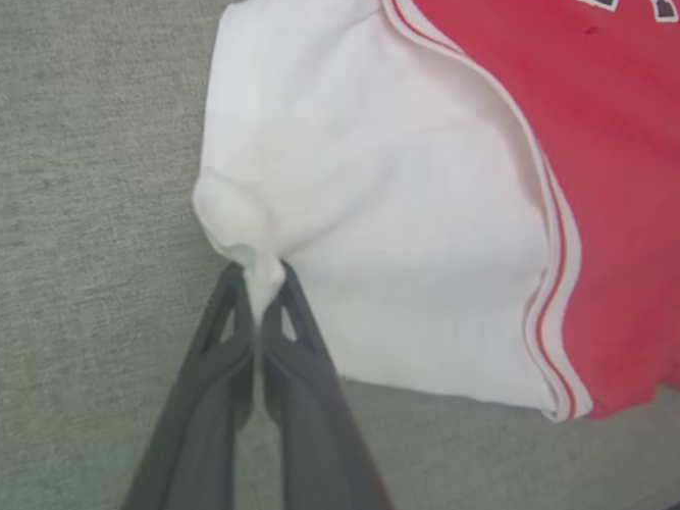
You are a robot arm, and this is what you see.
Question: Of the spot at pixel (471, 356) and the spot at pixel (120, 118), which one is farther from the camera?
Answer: spot at pixel (471, 356)

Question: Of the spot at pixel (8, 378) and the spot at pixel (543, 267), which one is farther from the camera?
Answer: spot at pixel (543, 267)

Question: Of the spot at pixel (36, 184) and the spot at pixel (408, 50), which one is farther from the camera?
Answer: spot at pixel (408, 50)

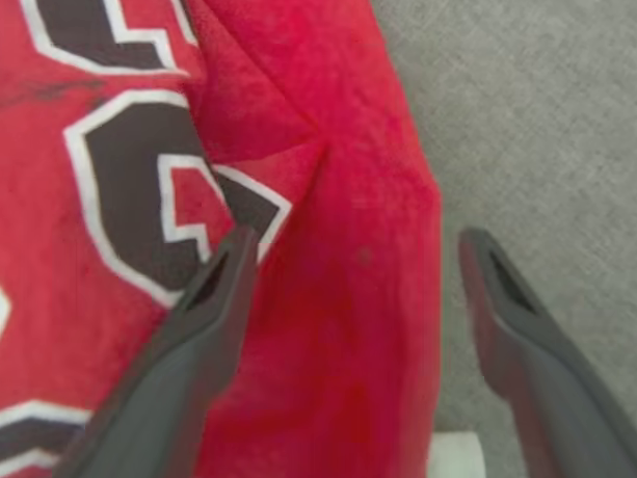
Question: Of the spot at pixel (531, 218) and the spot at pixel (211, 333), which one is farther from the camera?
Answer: spot at pixel (531, 218)

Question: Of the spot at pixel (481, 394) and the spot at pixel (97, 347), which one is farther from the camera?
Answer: spot at pixel (481, 394)

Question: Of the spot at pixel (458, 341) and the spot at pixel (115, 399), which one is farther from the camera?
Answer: spot at pixel (458, 341)

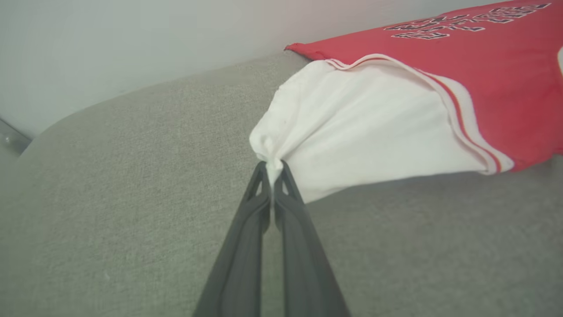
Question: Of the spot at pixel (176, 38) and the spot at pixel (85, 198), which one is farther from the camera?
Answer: spot at pixel (176, 38)

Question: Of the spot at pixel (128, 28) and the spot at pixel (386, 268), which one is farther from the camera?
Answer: spot at pixel (128, 28)

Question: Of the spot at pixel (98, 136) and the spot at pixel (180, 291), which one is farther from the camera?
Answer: spot at pixel (98, 136)

